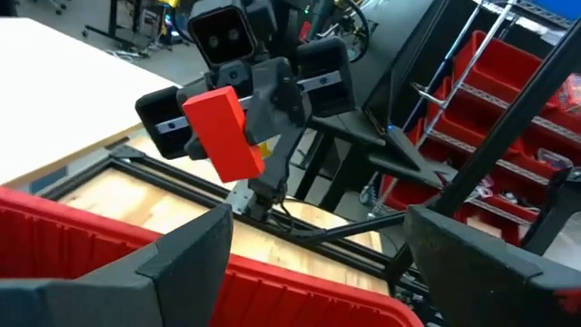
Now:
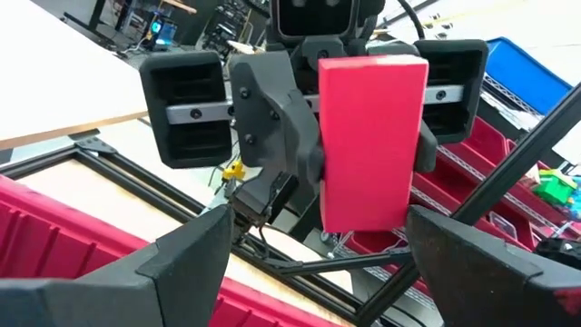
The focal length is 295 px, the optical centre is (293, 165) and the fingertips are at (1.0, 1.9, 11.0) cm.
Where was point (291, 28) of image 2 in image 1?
[216, 58]
